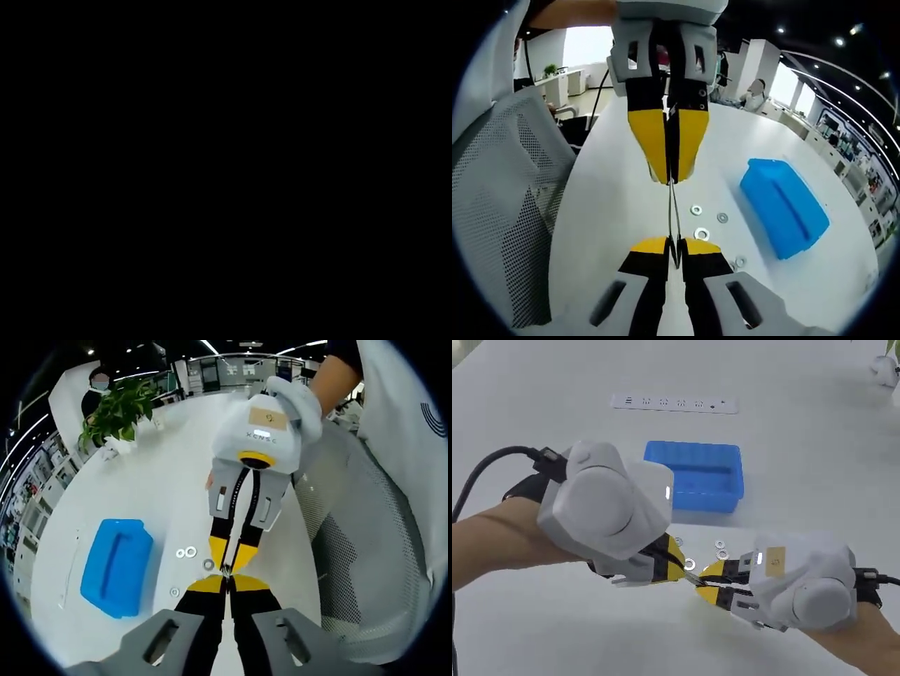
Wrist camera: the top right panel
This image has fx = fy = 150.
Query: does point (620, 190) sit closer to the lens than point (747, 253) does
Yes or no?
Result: No
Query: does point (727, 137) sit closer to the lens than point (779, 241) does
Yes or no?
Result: No
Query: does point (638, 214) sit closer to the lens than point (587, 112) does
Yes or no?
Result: Yes
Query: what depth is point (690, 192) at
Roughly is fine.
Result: ~21 cm
